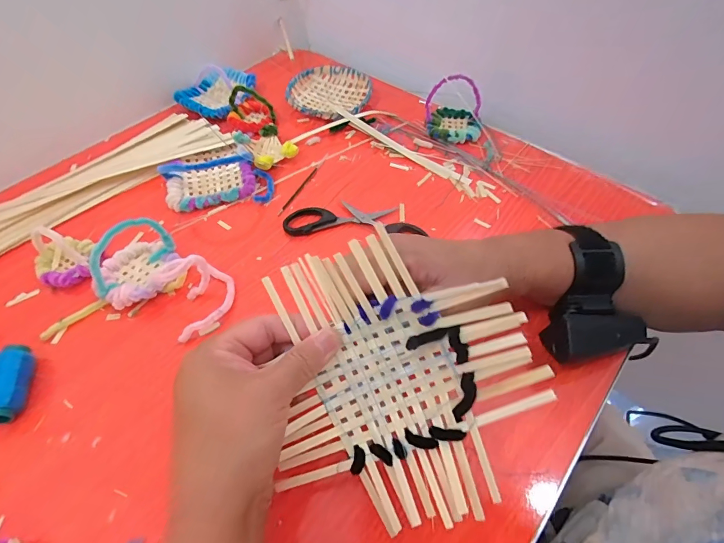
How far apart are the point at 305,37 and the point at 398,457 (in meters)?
0.66

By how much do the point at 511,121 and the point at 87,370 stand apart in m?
0.53

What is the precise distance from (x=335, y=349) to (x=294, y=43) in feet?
1.98

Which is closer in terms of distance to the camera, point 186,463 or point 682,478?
point 186,463

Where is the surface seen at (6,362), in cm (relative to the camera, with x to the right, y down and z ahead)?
(-26.3, 6.7, 28.8)

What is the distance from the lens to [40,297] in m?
0.35

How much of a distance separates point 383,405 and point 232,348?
98 mm

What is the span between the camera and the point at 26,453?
0.897 ft

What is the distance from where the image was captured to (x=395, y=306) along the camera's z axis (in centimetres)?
23.8

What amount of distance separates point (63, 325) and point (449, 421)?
1.052 ft

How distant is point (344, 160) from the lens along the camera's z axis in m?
0.45

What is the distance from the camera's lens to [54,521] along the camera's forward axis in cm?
25.1

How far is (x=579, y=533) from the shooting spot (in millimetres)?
277

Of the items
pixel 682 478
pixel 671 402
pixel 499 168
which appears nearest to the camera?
pixel 682 478

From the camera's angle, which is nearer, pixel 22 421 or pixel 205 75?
pixel 22 421

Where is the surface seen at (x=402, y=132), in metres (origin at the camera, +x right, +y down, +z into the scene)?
(0.051, -0.173, 0.484)

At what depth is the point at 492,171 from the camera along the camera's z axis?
434 millimetres

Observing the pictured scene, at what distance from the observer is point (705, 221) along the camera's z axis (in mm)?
290

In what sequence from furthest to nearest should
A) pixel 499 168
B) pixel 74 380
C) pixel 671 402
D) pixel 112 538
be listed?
pixel 671 402 > pixel 499 168 > pixel 74 380 > pixel 112 538

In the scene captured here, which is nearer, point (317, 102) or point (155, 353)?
point (155, 353)

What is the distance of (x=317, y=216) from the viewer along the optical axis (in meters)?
0.40

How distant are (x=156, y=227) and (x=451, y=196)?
292mm

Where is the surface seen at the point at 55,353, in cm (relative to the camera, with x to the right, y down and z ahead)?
(-25.1, 6.7, 31.9)
